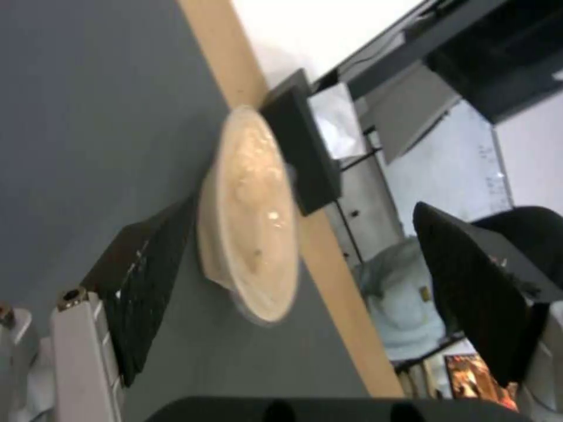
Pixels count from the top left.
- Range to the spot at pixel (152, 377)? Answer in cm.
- 23.1 cm.
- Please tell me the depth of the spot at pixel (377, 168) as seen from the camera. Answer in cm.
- 280.9 cm.
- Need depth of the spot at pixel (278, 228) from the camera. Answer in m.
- 0.381 m.
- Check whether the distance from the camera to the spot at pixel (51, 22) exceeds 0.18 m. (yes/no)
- Yes.
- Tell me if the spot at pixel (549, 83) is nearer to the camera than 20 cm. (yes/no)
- No.
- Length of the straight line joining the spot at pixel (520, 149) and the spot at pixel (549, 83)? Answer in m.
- 2.479 m.
